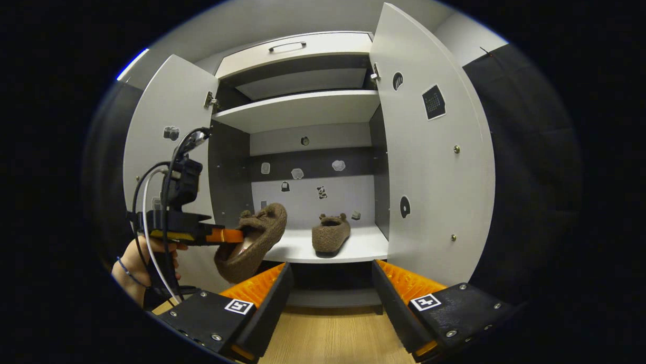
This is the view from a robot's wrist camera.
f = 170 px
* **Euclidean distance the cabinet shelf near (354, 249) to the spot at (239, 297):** 38.3 cm.
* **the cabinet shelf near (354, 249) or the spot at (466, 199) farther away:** The cabinet shelf near (354, 249).
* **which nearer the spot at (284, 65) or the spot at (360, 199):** The spot at (284, 65).
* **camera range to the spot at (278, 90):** 57.8 cm.
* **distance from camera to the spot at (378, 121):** 46.7 cm.
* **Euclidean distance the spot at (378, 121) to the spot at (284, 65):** 36.9 cm.
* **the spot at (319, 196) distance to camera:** 65.9 cm.
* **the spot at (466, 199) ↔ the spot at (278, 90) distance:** 71.7 cm.
